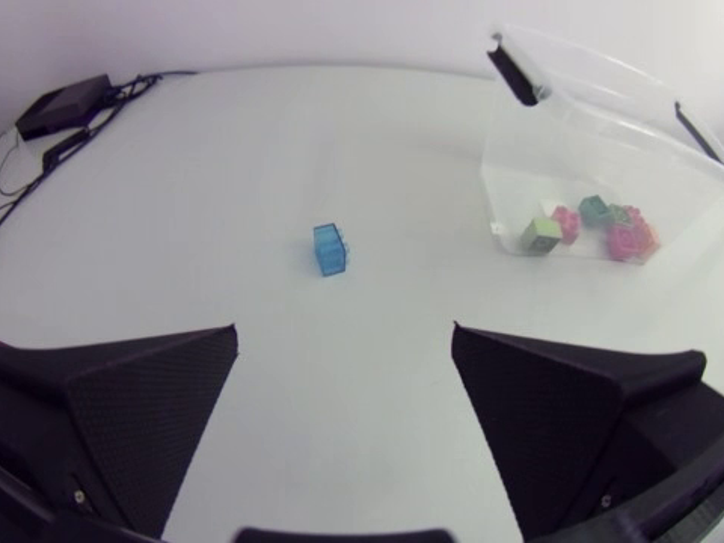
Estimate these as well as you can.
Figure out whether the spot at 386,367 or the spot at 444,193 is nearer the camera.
Comparing the spot at 444,193 and the spot at 386,367, the smaller distance from the camera belongs to the spot at 386,367.
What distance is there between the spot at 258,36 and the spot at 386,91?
The estimated distance from the spot at 386,91 to the spot at 258,36 is 26.2 cm.
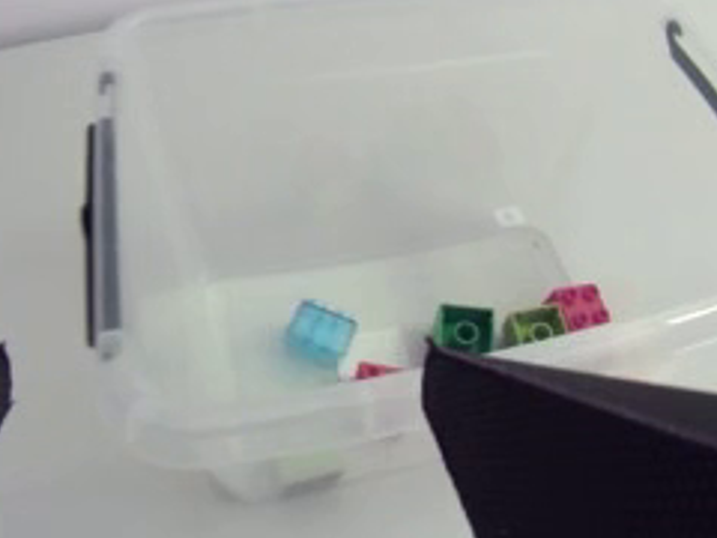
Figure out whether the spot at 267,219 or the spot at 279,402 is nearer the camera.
Comparing the spot at 279,402 and the spot at 267,219, the smaller distance from the camera belongs to the spot at 279,402.
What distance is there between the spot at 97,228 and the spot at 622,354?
The estimated distance from the spot at 622,354 to the spot at 97,228 is 16.9 cm.
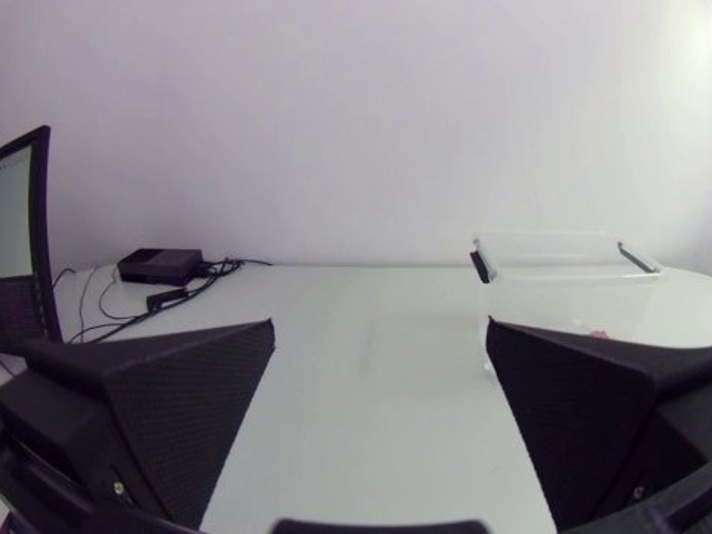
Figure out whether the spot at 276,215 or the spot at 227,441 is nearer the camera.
Comparing the spot at 227,441 and the spot at 276,215, the smaller distance from the camera belongs to the spot at 227,441.
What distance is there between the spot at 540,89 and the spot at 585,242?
The estimated distance from the spot at 585,242 to the spot at 540,89 is 39.4 cm.
